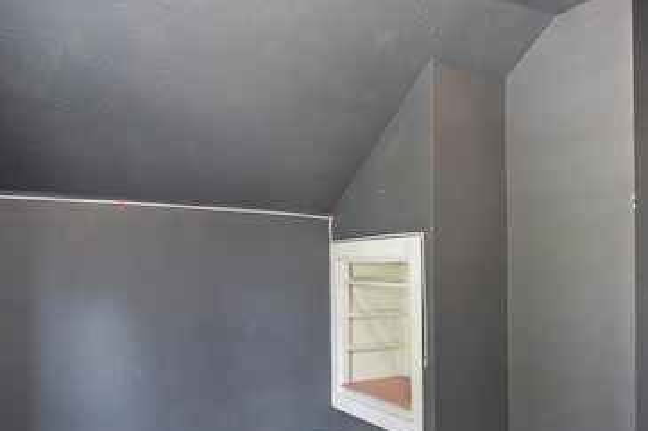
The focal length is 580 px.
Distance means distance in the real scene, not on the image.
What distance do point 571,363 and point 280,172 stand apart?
1690 millimetres

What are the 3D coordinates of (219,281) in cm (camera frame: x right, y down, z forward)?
(-55, 36, 313)

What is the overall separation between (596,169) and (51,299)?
251 centimetres

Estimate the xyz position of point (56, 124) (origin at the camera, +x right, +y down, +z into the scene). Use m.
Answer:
(-1.08, -0.36, 2.53)

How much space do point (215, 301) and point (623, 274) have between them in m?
2.01

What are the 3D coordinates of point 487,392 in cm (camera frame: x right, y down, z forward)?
(77, 84, 260)

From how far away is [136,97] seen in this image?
2493mm

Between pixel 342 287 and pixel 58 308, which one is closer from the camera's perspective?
pixel 58 308

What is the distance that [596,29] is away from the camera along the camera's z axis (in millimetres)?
2390

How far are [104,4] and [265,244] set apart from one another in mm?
1491

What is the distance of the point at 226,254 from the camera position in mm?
3166

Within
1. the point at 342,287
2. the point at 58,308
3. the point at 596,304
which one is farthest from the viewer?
the point at 342,287

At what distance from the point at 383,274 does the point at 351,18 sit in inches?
70.6

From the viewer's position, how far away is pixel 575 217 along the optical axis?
2.40 metres

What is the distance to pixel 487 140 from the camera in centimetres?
272

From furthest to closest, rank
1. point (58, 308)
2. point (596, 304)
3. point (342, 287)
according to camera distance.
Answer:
point (342, 287) > point (58, 308) > point (596, 304)

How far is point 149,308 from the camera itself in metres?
2.97

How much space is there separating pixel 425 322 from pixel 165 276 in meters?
1.35

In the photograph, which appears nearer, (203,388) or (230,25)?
(230,25)

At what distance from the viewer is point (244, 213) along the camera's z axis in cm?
323

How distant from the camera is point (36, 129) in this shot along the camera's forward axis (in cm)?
253

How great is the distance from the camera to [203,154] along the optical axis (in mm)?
2838

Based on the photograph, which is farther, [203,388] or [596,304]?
[203,388]
